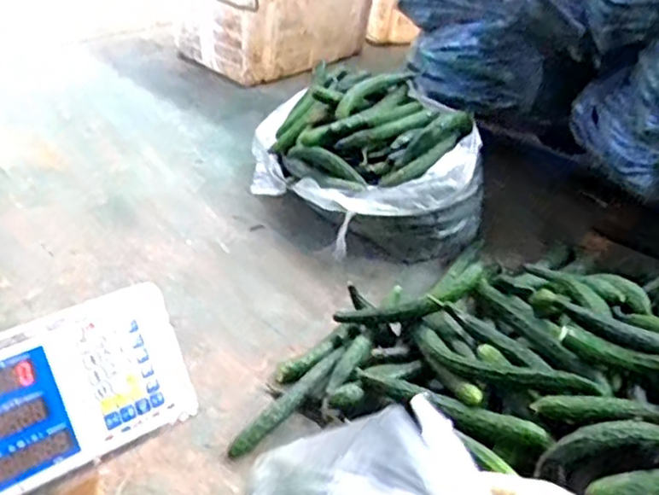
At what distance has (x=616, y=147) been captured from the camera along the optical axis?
1.612m

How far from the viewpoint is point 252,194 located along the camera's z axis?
1600mm

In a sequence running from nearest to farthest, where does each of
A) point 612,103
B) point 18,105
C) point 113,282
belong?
point 113,282 < point 612,103 < point 18,105

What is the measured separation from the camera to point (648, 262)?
5.907ft

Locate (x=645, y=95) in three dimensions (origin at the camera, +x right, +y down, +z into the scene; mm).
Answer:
(685, -330, 1425)

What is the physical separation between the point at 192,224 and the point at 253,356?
0.458 m

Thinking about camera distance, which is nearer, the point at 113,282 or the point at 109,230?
the point at 113,282

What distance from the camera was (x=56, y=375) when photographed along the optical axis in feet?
2.038

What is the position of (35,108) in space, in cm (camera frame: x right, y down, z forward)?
(-83.5, -39.4, 186.9)

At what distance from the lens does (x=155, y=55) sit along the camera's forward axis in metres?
2.209

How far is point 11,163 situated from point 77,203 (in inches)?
10.62

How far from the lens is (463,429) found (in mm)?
954

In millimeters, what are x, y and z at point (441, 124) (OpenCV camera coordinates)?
(239, -263, 1401)

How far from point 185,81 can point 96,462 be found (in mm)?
1643

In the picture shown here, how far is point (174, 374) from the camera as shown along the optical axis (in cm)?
69.3

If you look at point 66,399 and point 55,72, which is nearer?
point 66,399

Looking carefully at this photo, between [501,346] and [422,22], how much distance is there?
0.984 metres

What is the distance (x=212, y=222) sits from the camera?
154.3 cm

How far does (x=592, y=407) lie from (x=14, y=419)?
0.724m

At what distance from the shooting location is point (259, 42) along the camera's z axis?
6.685 ft

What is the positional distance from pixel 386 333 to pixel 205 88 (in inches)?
48.15

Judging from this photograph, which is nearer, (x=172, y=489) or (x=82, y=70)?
(x=172, y=489)

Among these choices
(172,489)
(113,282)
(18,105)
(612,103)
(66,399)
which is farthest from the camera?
(18,105)
